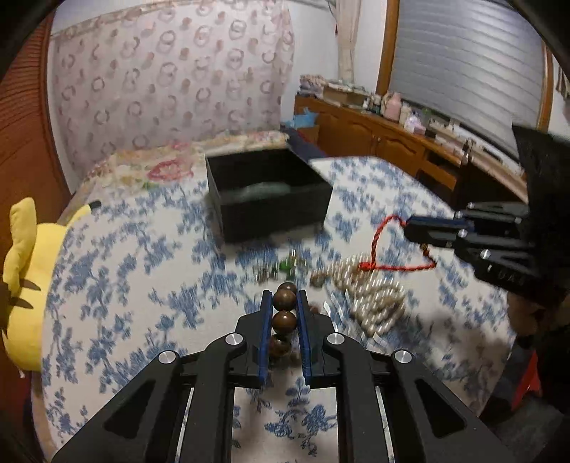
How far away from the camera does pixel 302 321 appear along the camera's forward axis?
0.092 m

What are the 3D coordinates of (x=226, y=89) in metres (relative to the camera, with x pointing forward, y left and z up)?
(1.613, 0.543, 1.406)

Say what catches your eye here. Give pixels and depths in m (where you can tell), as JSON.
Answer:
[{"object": "pearl necklace", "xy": [371, 296]}, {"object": "brown wooden bead bracelet", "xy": [284, 298]}, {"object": "wooden cabinet", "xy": [392, 142], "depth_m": 1.260}, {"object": "yellow plush toy", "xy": [21, 285]}, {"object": "cord", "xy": [374, 246]}, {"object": "small green charm", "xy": [285, 265], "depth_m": 0.216}]

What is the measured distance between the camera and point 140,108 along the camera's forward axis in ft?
4.335

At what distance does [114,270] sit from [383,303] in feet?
0.933

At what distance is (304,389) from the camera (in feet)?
0.450

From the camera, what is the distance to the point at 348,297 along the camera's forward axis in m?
0.200

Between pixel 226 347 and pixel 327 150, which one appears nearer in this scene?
pixel 226 347

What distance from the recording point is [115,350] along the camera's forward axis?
13.2 centimetres

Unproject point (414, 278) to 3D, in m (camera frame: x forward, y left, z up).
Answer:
(0.224, -0.152, -0.043)

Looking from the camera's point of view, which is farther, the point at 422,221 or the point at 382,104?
the point at 382,104

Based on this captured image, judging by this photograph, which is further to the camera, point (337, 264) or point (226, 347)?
point (337, 264)

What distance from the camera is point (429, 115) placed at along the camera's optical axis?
1.188m

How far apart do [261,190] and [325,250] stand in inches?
5.49

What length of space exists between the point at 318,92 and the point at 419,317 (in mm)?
2175

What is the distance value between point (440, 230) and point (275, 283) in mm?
152

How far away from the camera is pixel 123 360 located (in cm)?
12.8

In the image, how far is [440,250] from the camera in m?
0.264
